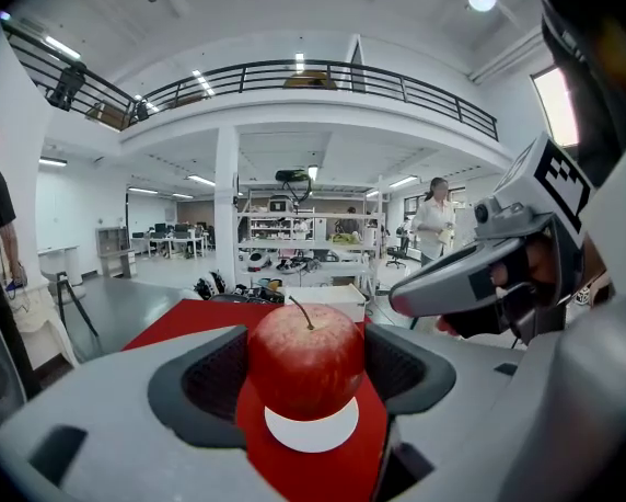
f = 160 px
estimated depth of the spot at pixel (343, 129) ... 195 cm
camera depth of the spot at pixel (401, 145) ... 264 cm
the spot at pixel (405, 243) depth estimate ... 506 cm
